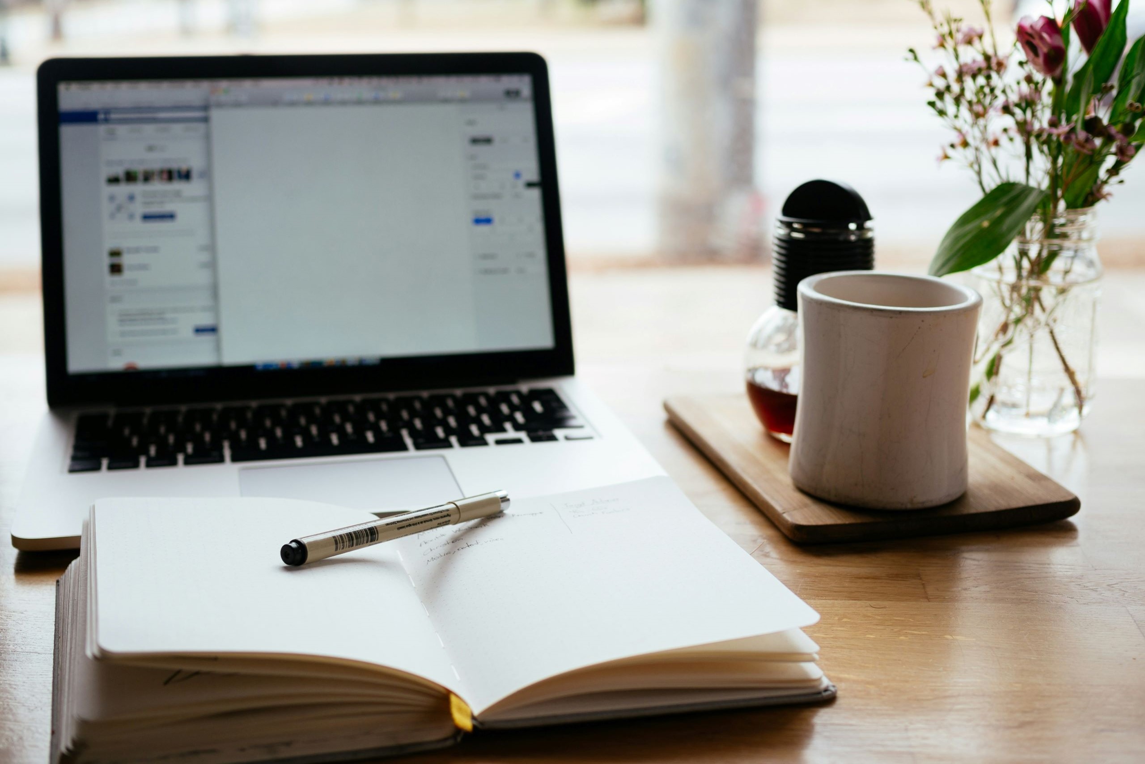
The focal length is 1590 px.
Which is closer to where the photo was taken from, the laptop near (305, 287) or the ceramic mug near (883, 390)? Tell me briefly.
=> That would be the ceramic mug.
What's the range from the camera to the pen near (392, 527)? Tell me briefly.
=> Close to 69.9 cm.
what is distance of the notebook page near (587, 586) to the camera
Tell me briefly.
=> I'd estimate 66.6 cm.
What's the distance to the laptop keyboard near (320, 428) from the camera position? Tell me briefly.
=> About 87.8 cm from the camera.
